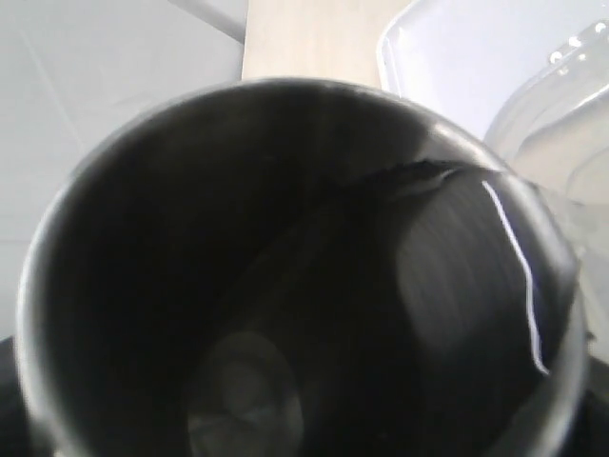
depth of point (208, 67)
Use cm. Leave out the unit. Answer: 67.9
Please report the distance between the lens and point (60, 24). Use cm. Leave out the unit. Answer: 55.3
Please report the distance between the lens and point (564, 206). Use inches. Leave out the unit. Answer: 10.4
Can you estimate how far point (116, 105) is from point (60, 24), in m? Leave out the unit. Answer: 0.111
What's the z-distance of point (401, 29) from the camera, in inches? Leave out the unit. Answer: 17.1
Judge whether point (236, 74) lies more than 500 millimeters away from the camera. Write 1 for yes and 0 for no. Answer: 1
